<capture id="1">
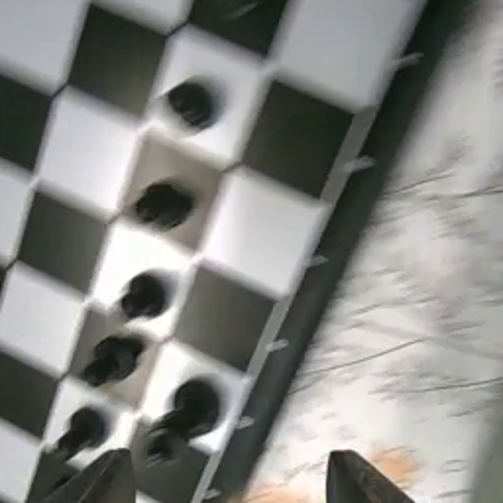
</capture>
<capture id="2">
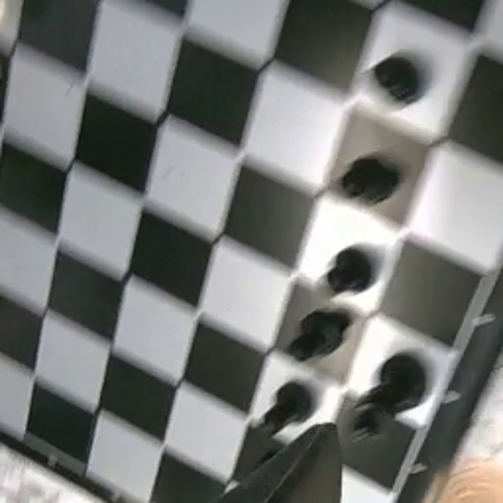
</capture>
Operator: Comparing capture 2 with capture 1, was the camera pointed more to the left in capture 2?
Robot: Yes
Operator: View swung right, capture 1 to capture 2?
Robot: No
